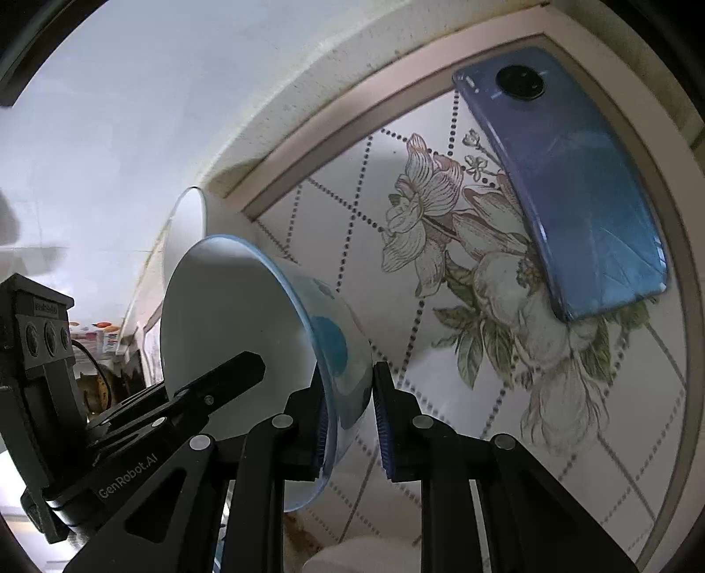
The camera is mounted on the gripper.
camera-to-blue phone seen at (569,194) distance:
9.1 centimeters
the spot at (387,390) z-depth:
9.4 centimeters
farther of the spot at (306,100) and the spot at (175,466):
the spot at (306,100)
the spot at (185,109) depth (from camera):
14.3 centimeters
